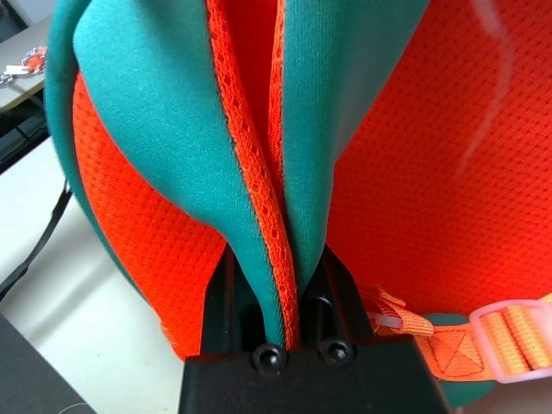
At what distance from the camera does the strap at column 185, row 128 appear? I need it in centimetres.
~7.2 centimetres
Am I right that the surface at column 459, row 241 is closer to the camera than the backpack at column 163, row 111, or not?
no
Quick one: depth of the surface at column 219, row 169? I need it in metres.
~0.074 metres
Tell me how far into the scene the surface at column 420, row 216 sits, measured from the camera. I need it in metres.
~0.153 metres
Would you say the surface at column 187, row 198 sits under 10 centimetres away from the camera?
yes
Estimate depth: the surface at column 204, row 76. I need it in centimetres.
~7.1 centimetres
